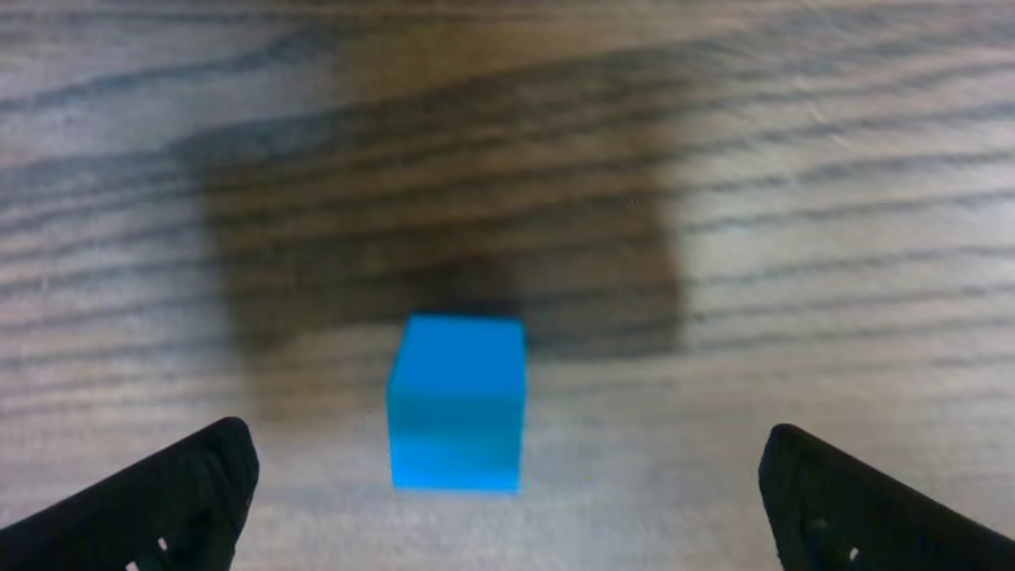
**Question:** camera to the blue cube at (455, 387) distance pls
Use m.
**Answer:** Around 0.098 m.

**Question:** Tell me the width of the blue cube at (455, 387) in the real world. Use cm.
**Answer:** Maybe 2.5 cm.

